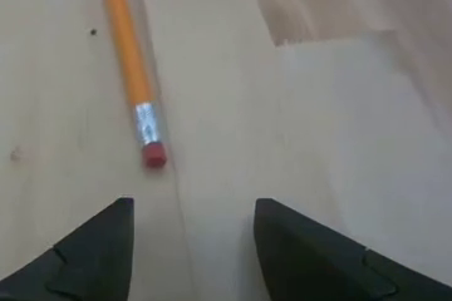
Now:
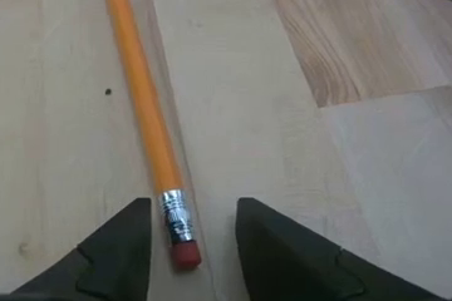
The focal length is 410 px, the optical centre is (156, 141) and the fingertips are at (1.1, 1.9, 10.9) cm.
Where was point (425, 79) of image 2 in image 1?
[370, 25]
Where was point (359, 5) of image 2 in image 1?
out of view
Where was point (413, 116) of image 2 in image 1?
[360, 55]
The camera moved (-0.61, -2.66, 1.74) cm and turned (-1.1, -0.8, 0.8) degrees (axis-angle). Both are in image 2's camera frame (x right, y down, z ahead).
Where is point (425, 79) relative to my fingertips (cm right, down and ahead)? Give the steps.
In image 1: (370, 25)
Lens distortion: small
With the camera's turn undone = (370, 25) rotated by (1.1, 0.8, -0.8) degrees = (377, 12)
Shift in y = 12 - 79 = -67 px
Pixels from centre = 12 - 141 = -129 px
Depth = (focal length * move down - pixels from centre * move ahead) / shift = (410 * (-2.66) - (-129) * 1.74) / (-67) = (-1090.6 - (-224.46)) / (-67) = -866.14 / (-67) = 12.9 cm
Right of the camera = (x - centre x) * depth / focal length = (425 - 156) * 12.9 / 410 = 8.5 cm
Down from the camera = (y - centre y) * depth / focal length = (79 - 141) * 12.9 / 410 = -2.0 cm
From the fingertips = (right, down, depth) - fingertips = (8.5, -2.0, 12.9) - (1.1, 1.9, 10.9) = (7.4, -3.9, 2.0) cm
Between the fingers? no
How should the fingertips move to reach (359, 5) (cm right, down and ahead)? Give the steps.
In image 1: out of view, so can't triangulate
Depth by eye: about 14.4 cm
Right of the camera = (x - centre x) * depth / focal length = (359 - 156) * 14.4 / 410 = 7.1 cm
Down from the camera = (y - centre y) * depth / focal length = (5 - 141) * 14.4 / 410 = -4.8 cm
From the fingertips = (right, down, depth) - fingertips = (7.1, -4.8, 14.4) - (1.1, 1.9, 10.9) = (6.0, -6.7, 3.5) cm
Between the fingers? no
